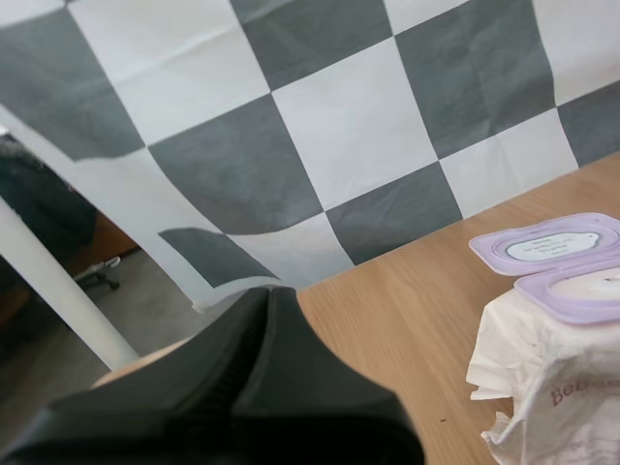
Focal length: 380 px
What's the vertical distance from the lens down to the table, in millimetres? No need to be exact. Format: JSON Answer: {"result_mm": 262}
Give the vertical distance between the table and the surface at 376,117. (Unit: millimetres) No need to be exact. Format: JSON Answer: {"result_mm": 151}
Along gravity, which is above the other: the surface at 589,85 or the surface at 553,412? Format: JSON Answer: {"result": "surface at 589,85"}
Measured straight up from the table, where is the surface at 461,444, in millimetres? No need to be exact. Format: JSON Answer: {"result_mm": 0}
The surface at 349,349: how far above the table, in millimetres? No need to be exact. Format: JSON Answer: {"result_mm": 0}
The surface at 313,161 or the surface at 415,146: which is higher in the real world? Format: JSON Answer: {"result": "surface at 313,161"}
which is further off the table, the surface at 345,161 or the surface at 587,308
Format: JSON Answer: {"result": "surface at 345,161"}
